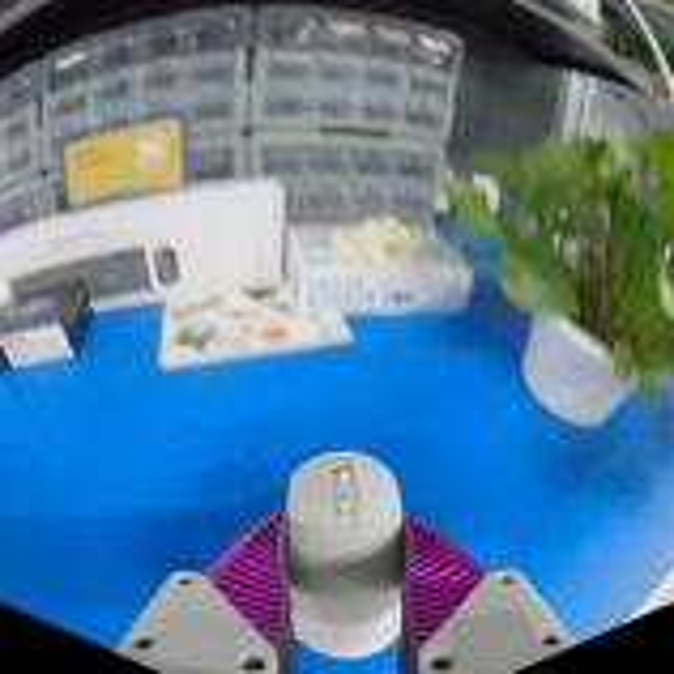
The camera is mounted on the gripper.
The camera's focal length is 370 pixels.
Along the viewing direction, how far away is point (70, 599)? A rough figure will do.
Around 0.16 metres.
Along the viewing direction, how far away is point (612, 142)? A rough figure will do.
Around 0.29 metres.
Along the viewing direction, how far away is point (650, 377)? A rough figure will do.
Around 0.22 metres.
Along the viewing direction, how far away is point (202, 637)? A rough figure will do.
Around 0.06 metres.
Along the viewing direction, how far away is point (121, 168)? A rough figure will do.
Around 0.33 metres.
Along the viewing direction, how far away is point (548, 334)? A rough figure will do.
Around 0.32 metres.
